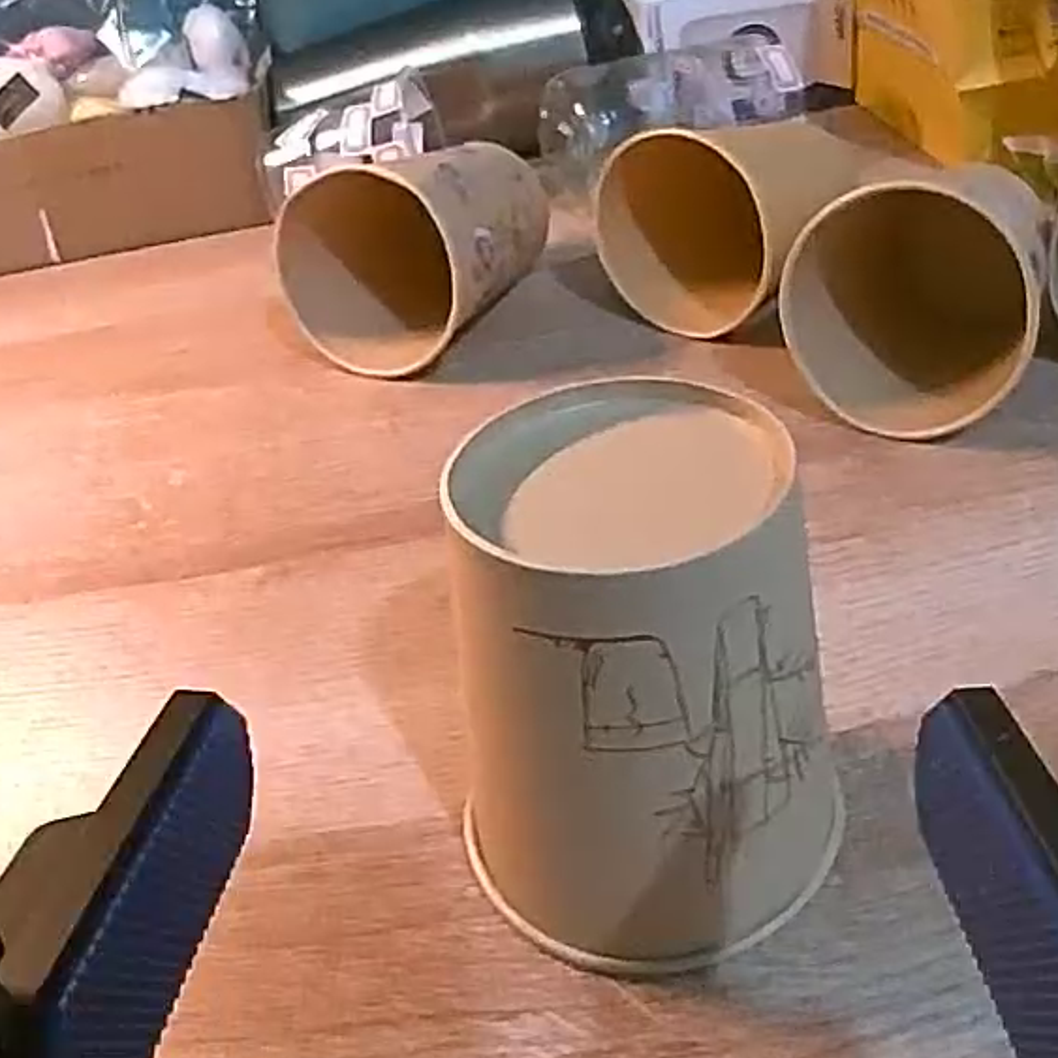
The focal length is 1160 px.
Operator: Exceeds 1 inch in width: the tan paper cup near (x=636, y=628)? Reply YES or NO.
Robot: YES
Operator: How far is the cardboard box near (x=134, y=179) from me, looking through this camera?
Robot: 19.4 inches
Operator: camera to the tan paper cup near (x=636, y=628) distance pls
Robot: 6.1 inches
